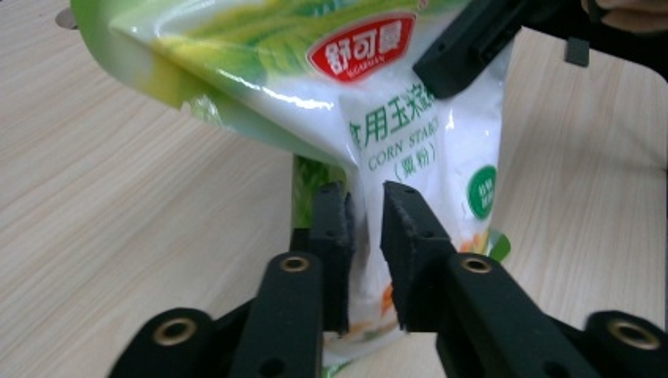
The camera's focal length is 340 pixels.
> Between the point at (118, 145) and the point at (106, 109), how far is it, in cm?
About 4.2 cm.
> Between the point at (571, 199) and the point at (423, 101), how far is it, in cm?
About 16.8 cm.
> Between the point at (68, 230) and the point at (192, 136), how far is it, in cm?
About 9.7 cm.
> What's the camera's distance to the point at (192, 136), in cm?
About 25.0 cm.
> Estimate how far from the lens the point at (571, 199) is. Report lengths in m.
About 0.237 m.
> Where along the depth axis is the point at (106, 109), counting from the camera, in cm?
About 26.1 cm.
